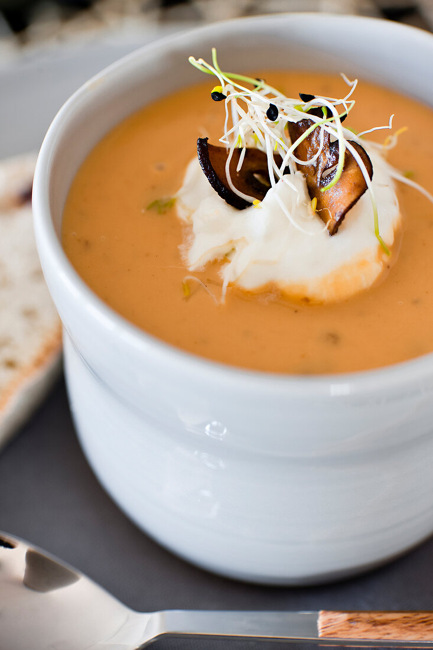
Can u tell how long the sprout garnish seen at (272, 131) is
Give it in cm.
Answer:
5.8 centimeters.
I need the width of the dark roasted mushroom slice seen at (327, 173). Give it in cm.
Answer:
1.4 centimeters.
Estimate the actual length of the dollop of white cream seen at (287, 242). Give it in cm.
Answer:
4.3 centimeters.
